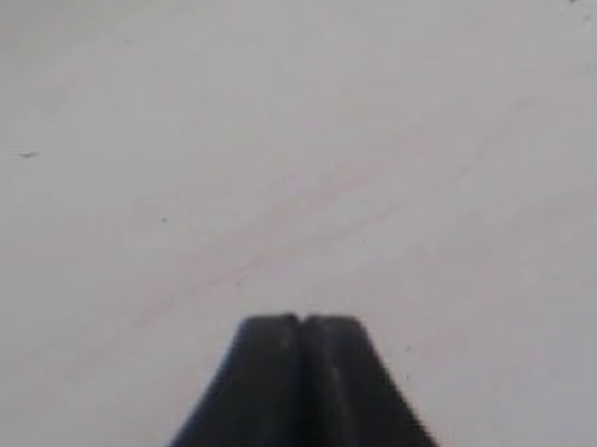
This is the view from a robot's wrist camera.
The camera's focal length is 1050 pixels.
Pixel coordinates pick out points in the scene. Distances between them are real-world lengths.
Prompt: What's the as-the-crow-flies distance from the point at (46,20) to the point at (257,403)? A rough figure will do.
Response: 21cm

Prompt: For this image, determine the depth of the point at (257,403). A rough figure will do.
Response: 10cm

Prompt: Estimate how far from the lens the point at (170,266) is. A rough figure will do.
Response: 29cm

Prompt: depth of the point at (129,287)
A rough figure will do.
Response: 29cm

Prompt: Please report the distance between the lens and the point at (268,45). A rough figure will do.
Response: 29cm

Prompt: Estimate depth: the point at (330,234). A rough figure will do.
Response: 29cm

